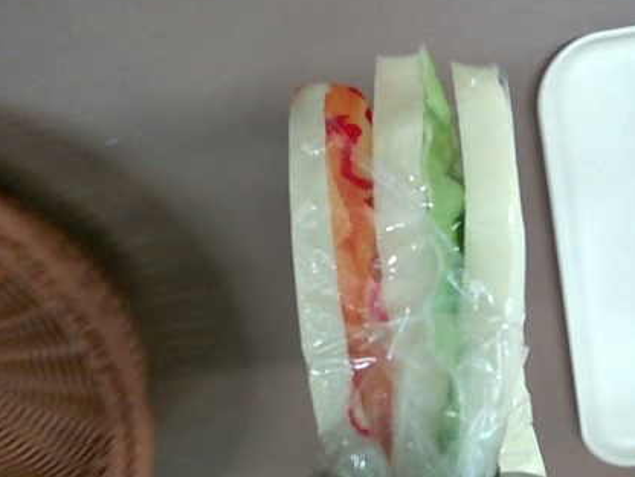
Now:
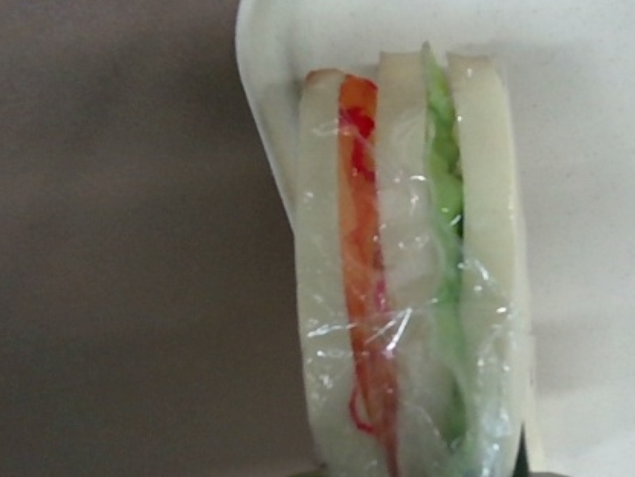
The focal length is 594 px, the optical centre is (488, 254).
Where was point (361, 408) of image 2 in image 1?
moved
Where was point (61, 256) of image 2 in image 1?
hidden
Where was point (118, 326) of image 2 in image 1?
hidden
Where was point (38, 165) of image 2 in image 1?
hidden
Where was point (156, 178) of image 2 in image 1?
hidden
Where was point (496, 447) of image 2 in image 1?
moved
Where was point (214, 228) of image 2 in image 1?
hidden
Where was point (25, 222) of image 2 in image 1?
hidden
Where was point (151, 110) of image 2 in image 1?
hidden
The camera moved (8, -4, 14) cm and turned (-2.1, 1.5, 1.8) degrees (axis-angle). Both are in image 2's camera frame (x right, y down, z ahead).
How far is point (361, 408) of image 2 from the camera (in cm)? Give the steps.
Match in image 1: it moved, so can't triangulate
Depth by eye: about 10.7 cm
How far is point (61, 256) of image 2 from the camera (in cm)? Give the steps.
Match in image 1: hidden, so can't triangulate
Depth by eye: about 18.4 cm
